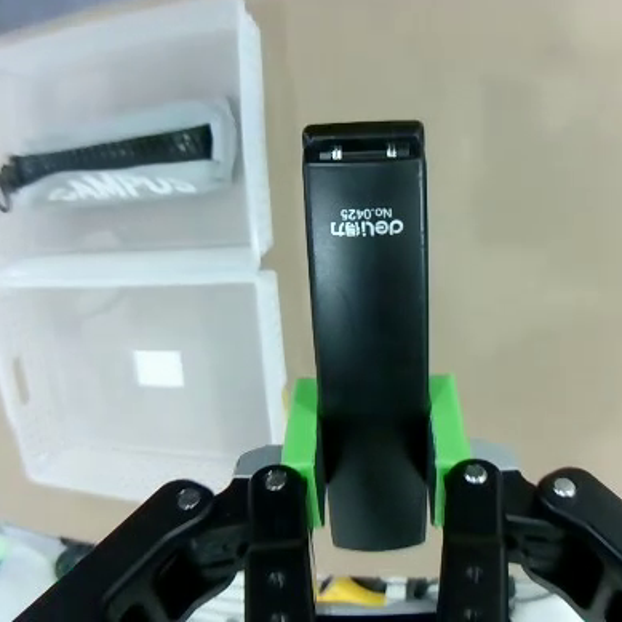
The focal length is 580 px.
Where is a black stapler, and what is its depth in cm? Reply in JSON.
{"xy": [363, 320], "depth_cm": 12.1}
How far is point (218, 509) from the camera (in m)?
0.097
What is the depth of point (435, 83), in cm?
46.2
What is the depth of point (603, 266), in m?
0.466
